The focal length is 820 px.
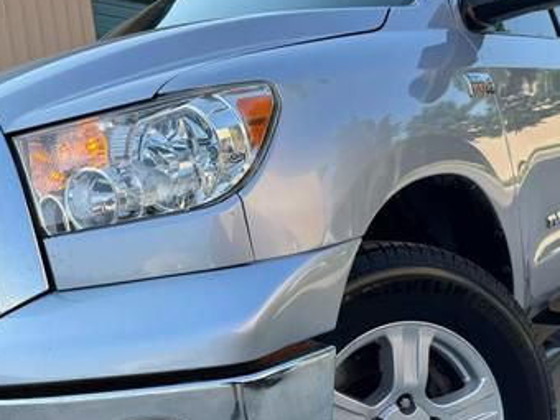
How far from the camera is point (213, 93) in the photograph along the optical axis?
64.7 inches

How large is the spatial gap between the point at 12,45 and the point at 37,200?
11.0 m

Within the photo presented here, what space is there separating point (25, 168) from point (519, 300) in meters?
1.58

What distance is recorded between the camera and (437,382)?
2045 mm

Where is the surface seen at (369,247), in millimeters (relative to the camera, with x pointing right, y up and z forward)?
(198, -85, 1845)

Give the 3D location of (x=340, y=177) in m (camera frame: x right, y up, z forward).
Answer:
(0.12, 0.07, 1.71)

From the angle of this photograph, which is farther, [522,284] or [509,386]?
[522,284]

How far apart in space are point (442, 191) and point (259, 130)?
0.86 metres

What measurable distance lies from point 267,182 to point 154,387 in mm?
451

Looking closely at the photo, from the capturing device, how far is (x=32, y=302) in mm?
1493

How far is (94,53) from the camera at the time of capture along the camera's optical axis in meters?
1.92

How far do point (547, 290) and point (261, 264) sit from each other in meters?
1.61

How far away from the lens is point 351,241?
170cm

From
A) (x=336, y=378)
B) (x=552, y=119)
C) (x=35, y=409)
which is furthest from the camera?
(x=552, y=119)

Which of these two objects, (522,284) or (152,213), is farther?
(522,284)

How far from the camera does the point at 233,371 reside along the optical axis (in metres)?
1.44

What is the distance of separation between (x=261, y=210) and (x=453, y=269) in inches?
24.3

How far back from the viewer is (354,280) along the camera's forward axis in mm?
1739

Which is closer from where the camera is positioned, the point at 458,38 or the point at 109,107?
the point at 109,107

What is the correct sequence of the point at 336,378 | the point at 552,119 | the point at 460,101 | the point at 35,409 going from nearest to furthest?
1. the point at 35,409
2. the point at 336,378
3. the point at 460,101
4. the point at 552,119

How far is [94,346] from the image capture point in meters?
1.42

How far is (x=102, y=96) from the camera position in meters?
1.64

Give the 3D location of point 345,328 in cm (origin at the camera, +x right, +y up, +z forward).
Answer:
(14, -25, 174)
